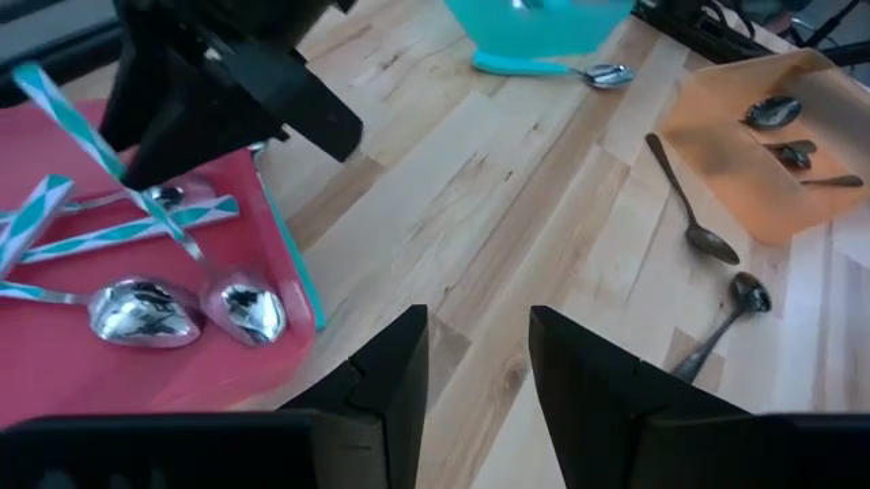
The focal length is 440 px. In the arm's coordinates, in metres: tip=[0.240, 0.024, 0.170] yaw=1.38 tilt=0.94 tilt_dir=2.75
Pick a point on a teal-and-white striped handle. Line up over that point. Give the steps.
Teal-and-white striped handle: at (37, 212)
Where the gripper would land: (378, 439)
Error right in the image ≈ -0.208 m
Error up in the image ≈ 0.108 m
Image right, in the arm's axes = (cos(yaw), sin(yaw)) = (cos(1.38), sin(1.38)) = (0.190, 0.982)
Image up, in the arm's axes = (-sin(yaw), cos(yaw)) = (-0.982, 0.190)
Move = error right × image right + error up × image up = -0.208 × (0.190, 0.982) + 0.108 × (-0.982, 0.190) = (-0.146, -0.184) m
Goal = tip + move = (0.240, 0.024) + (-0.146, -0.184) = (0.094, -0.160) m
Distance to move = √((-0.146)² + (-0.184)²) = 0.235 m
Already lined up (within 0.02 m)? 0.235 ≥ 0.02, so no
